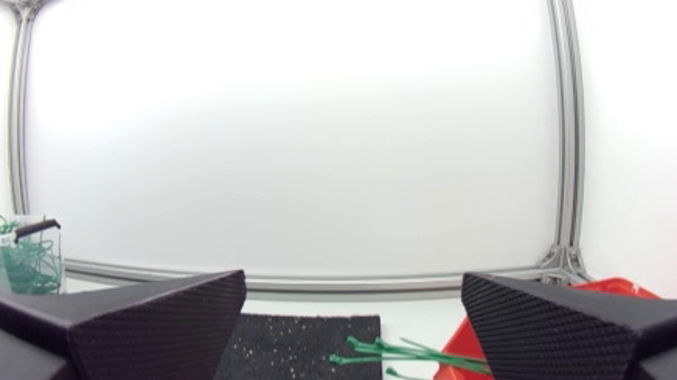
the surface at (157, 298) z distance from camera	6.9 centimeters
the surface at (367, 155) → the surface at (168, 194) length	41.0 centimeters
which nearer the surface at (168, 194) or the surface at (508, 5)	The surface at (508, 5)
